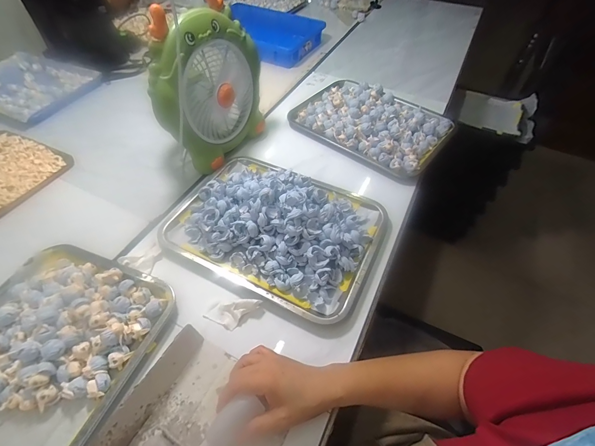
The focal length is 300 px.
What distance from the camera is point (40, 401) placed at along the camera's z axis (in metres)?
0.360

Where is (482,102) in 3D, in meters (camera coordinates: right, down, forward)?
(0.623, -0.406, 1.017)

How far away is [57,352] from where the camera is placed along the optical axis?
38.1cm

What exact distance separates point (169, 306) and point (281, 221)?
0.680 feet

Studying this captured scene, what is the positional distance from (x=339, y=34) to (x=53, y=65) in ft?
3.251

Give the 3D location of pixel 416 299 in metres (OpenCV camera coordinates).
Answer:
(0.632, 0.404, 1.598)

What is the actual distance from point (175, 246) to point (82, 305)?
150 mm

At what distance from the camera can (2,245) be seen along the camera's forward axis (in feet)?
1.804

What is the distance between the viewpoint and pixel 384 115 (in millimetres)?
701

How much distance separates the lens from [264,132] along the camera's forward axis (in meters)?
0.726

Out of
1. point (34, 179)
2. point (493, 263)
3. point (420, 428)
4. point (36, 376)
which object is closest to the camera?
point (36, 376)

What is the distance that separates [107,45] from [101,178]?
0.555 metres

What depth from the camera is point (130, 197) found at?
2.075 feet

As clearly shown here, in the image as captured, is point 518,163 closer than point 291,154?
No

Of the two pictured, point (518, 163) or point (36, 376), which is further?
point (518, 163)

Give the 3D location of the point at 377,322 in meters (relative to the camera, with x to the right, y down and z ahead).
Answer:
(0.310, 0.387, 1.171)

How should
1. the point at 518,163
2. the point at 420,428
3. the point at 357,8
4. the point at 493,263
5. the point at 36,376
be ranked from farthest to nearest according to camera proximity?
the point at 493,263 → the point at 357,8 → the point at 518,163 → the point at 420,428 → the point at 36,376

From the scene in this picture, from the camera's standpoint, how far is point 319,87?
0.824 meters

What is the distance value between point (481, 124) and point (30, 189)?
1269mm

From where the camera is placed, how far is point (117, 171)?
26.19 inches

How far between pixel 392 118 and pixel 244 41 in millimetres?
354

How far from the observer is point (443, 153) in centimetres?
119.9
